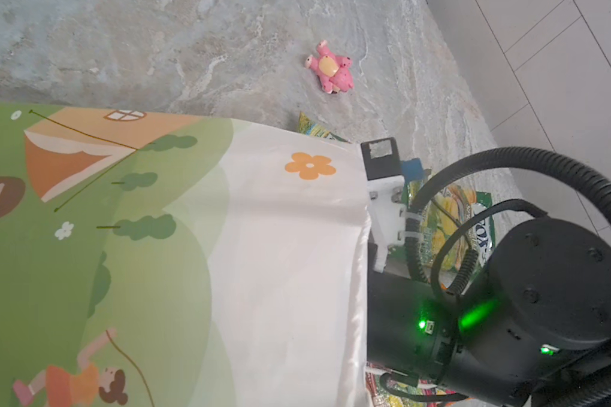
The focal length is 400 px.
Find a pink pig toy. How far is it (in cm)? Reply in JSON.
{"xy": [333, 67], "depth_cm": 52.1}
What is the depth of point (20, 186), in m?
0.228
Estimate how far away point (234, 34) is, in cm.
48.9
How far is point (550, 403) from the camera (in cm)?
19.9
